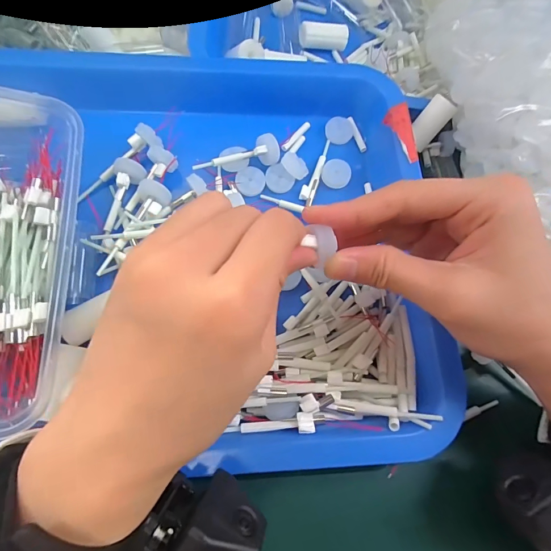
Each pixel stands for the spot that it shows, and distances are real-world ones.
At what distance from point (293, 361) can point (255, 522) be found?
0.08 m

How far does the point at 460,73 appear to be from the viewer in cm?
26.4

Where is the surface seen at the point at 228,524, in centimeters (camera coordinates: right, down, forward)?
(-1.8, 9.5, 13.5)

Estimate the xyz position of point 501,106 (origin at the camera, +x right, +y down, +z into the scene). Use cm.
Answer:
(15.4, -11.5, 24.1)

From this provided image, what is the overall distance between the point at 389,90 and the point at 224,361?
0.24 metres

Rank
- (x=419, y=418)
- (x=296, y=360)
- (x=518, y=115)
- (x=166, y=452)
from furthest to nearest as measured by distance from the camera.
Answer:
(x=518, y=115), (x=296, y=360), (x=419, y=418), (x=166, y=452)

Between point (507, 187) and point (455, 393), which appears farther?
point (455, 393)

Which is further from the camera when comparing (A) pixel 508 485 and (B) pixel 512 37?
(B) pixel 512 37

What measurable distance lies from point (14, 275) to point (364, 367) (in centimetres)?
19.0

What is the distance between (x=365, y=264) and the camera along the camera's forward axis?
157 millimetres

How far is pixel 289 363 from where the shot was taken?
20.7 cm

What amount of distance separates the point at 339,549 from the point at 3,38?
1.570ft

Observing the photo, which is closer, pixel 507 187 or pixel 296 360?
pixel 507 187

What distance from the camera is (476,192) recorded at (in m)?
0.14

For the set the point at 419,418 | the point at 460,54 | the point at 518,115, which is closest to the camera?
the point at 419,418

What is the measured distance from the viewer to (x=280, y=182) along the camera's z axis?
0.827ft

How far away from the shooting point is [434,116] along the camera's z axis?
0.28 meters

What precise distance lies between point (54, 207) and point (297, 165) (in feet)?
0.50

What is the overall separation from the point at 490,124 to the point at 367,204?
163 mm

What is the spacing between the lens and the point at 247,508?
0.476 ft

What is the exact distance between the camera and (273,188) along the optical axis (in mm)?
252

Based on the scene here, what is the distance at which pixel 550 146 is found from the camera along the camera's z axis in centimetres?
22.2

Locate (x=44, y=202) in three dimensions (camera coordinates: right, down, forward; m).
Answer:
(-0.121, -0.038, 0.185)
